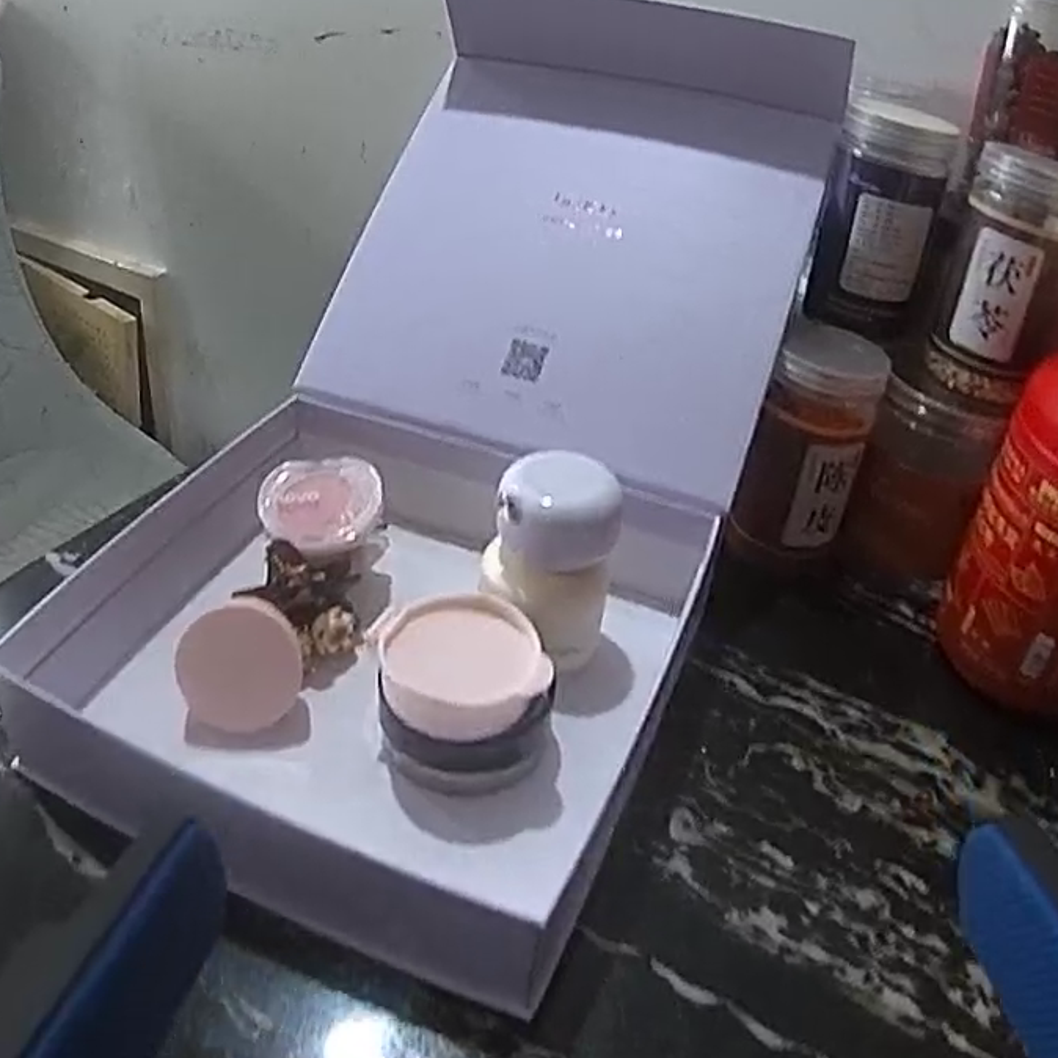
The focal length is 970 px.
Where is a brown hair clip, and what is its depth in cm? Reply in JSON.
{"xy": [305, 580], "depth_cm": 38.7}
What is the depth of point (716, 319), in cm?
44.6
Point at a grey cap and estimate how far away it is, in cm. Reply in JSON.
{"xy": [553, 536], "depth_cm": 37.2}
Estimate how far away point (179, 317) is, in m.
0.964
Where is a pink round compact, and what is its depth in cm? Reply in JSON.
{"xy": [239, 664], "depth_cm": 35.1}
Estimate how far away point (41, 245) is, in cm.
103.6
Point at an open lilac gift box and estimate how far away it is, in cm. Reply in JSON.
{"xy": [349, 898], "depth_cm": 28.2}
